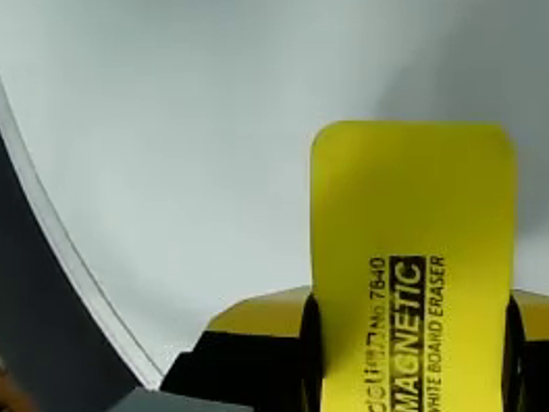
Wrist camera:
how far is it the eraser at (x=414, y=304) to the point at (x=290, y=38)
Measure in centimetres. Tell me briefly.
Taking depth into account, the eraser at (x=414, y=304) and the point at (x=290, y=38) are 11.7 cm apart.
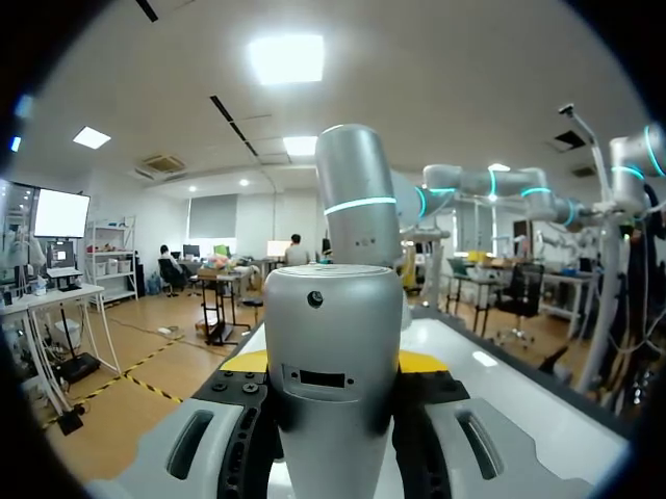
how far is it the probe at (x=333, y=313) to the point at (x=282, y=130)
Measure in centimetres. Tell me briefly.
Taking depth into account, the probe at (x=333, y=313) and the point at (x=282, y=130) are 319.7 cm apart.
